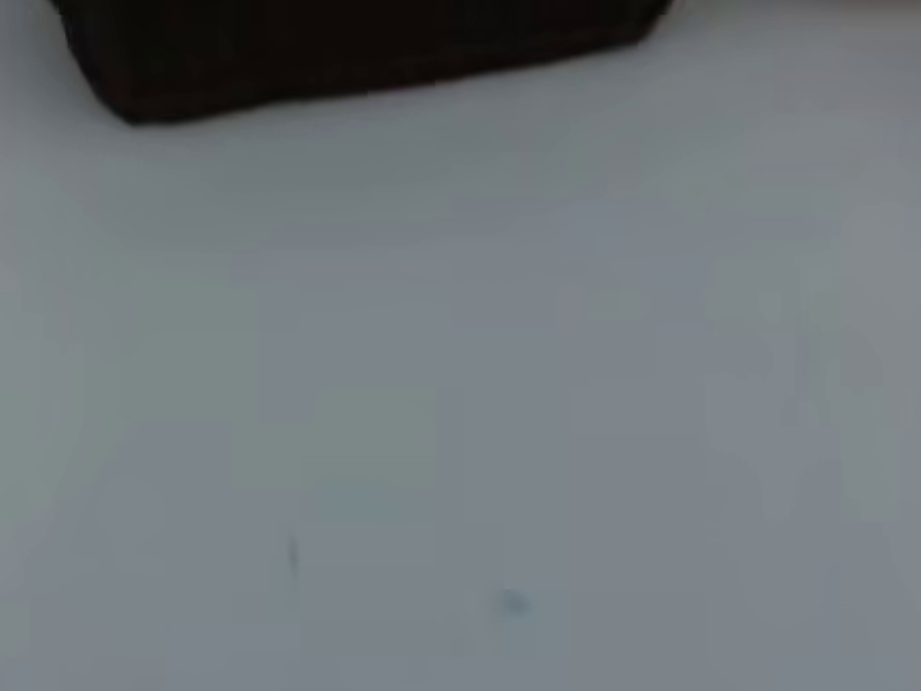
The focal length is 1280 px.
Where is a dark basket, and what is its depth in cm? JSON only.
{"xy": [343, 32], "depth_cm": 48.4}
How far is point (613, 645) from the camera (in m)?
0.405
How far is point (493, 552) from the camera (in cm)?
42.3
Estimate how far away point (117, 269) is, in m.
0.482
